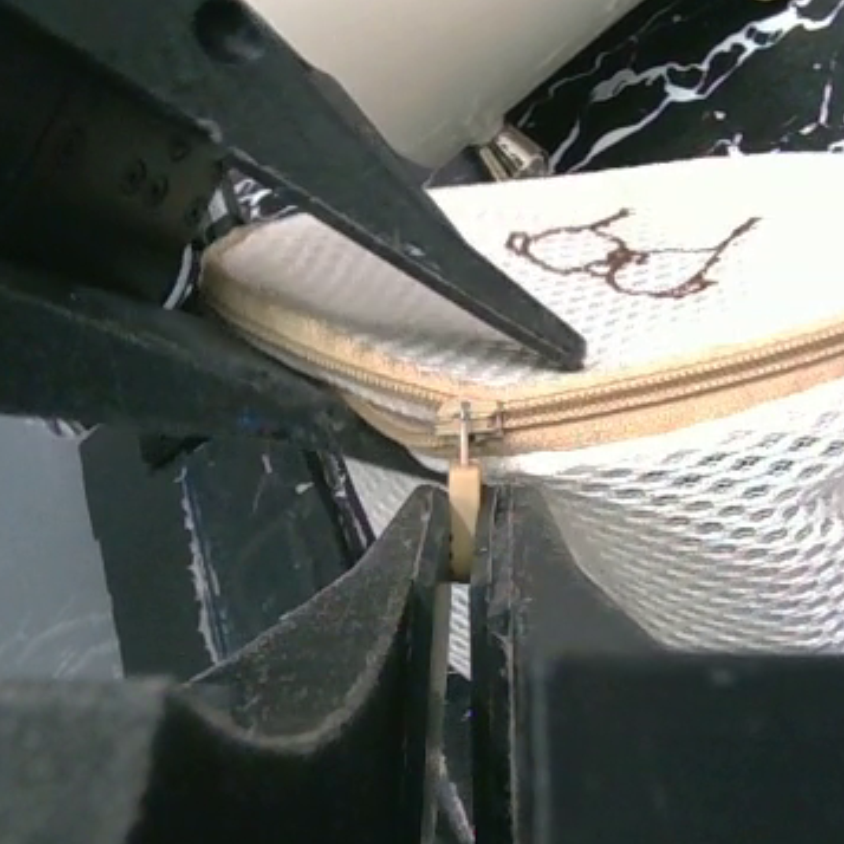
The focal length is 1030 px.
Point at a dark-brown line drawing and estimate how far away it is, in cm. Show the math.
Position in the image: (618, 258)
Edge pixels: (506, 244), (719, 259)
Size in the image = sqrt((719 - 506)^2 + (259 - 244)^2) = 214 px
True size: about 3.9 cm
Depth = focal length * true size / size in the image = 1030 * 3.9 / 214 = 18.8 cm
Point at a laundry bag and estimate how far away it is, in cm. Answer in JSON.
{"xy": [778, 457], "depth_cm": 14.8}
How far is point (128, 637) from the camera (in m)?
0.446
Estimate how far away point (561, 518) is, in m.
0.151
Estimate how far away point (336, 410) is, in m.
0.159
